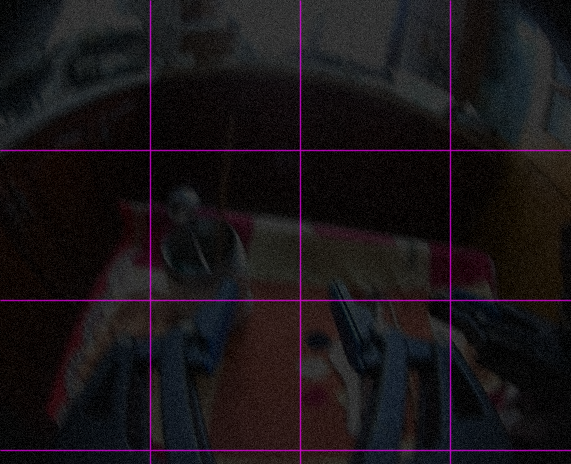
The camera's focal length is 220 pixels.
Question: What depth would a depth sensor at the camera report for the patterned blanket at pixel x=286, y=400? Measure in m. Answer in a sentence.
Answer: The camera is 0.210 m from the patterned blanket at pixel x=286, y=400.

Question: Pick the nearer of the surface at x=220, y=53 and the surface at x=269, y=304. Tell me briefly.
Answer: The surface at x=269, y=304, by the look of it.

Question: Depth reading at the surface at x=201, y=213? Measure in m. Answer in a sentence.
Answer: It's roughly 0.349 m from the lens.

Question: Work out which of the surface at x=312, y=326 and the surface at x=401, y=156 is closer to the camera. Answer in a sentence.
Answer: The closer one is the surface at x=312, y=326.

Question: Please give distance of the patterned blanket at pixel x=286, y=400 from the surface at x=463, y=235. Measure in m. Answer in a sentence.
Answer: They're about 1.300 m apart.

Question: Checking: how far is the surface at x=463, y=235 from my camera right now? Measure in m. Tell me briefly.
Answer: Maybe 0.956 m.

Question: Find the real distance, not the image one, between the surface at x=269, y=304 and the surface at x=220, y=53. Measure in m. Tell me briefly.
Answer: Approximately 1.446 m.

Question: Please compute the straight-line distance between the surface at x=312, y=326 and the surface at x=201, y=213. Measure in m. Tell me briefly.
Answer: Estimated: 0.249 m.

